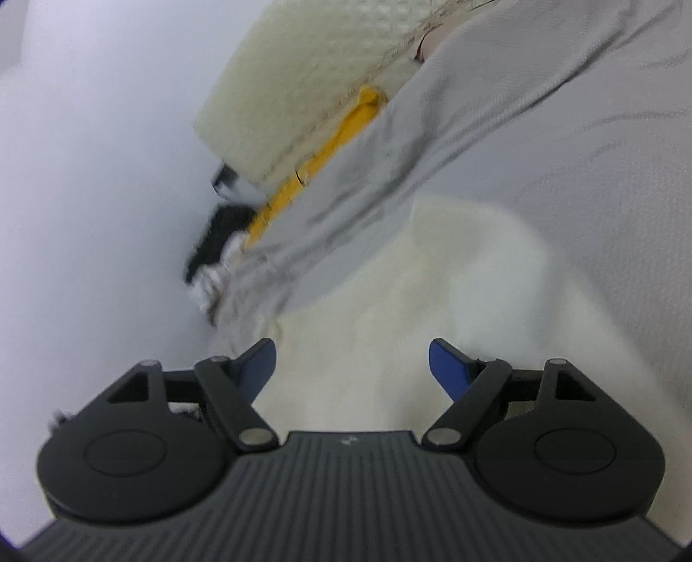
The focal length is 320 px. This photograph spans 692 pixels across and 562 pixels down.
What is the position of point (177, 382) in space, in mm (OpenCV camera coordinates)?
(-50, 33, 75)

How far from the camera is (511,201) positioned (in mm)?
285

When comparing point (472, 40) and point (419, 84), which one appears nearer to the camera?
point (472, 40)

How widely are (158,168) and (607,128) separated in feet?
5.015

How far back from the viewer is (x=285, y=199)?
3.043ft

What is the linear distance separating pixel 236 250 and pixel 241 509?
117.2 centimetres

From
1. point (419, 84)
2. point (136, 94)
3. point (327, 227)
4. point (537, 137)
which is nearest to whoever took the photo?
point (537, 137)

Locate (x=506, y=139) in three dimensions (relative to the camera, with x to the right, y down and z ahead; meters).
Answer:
(0.193, -0.163, 0.353)

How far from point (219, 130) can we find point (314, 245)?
66.9cm

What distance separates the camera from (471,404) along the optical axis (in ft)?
0.216

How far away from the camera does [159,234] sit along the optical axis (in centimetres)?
127.8

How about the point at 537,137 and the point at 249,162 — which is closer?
the point at 537,137

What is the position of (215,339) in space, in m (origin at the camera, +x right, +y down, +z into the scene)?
(-0.416, 0.217, 0.858)

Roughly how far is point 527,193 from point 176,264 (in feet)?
4.697

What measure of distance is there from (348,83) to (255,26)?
1.083 ft

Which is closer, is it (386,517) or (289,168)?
(386,517)

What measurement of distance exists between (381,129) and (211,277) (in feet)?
2.996

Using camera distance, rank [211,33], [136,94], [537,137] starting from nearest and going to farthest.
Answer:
1. [537,137]
2. [211,33]
3. [136,94]

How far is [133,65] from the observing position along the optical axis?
0.821 metres

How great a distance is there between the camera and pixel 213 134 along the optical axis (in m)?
0.983

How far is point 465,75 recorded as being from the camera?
42.2cm

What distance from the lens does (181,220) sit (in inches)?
53.54

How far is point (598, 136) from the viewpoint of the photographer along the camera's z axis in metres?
0.226
